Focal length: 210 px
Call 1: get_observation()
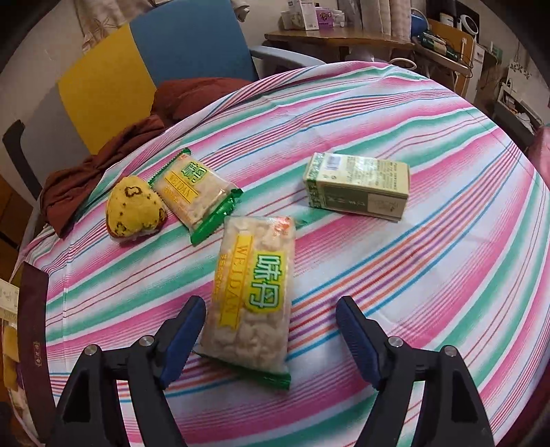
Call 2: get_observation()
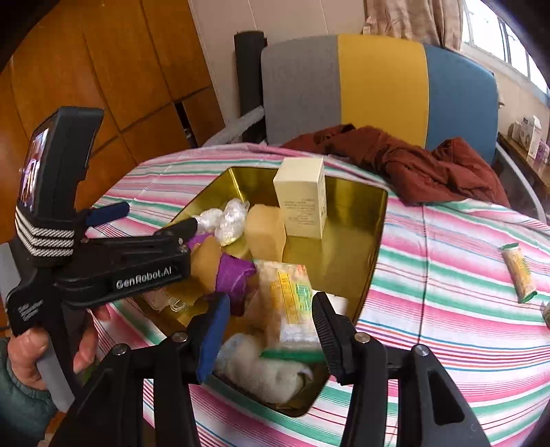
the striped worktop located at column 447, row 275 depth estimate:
20.3cm.
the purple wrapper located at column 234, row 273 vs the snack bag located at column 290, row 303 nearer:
The snack bag.
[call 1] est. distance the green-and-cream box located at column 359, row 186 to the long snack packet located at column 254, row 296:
9.1cm.
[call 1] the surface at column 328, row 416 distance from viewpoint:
8.6cm.
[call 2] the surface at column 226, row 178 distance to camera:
36.5cm.
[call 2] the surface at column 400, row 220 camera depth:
27.4cm.
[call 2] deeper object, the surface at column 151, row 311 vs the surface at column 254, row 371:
The surface at column 151, row 311.
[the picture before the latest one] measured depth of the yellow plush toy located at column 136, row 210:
14.8cm.
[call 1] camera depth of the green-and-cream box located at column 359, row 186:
11.9cm.
